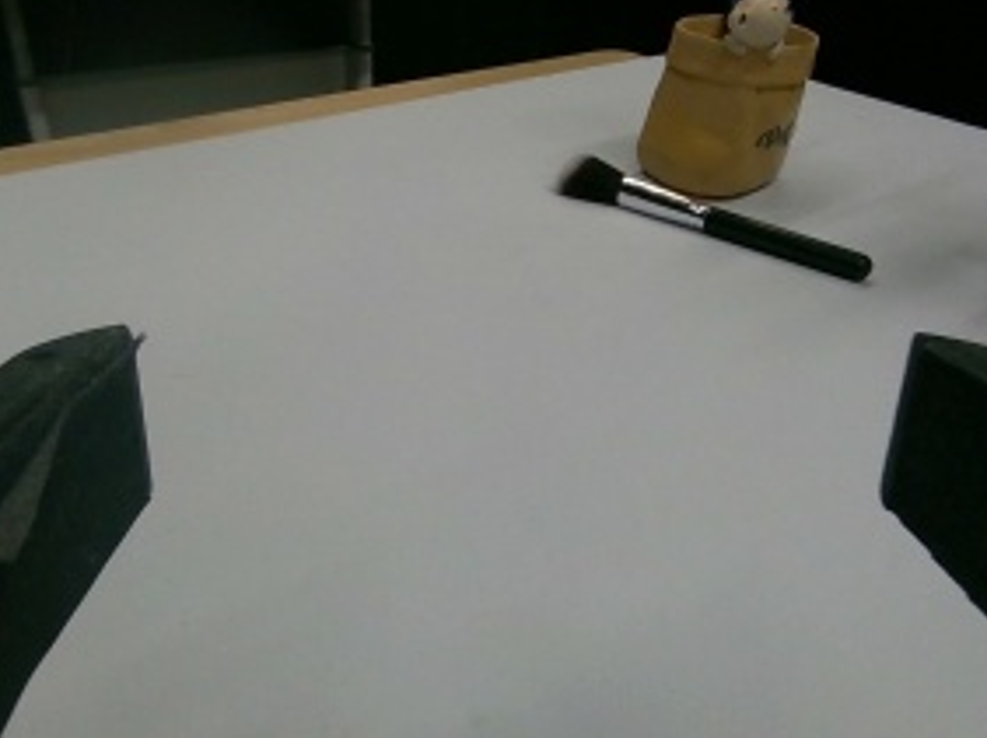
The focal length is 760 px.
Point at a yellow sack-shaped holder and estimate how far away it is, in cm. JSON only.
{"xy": [729, 96], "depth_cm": 37.1}
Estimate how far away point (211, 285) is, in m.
0.31
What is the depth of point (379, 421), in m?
0.24
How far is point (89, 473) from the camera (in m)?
0.07
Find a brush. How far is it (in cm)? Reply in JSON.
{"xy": [593, 183], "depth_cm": 38.7}
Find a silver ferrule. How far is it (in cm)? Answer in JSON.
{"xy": [645, 197], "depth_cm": 37.8}
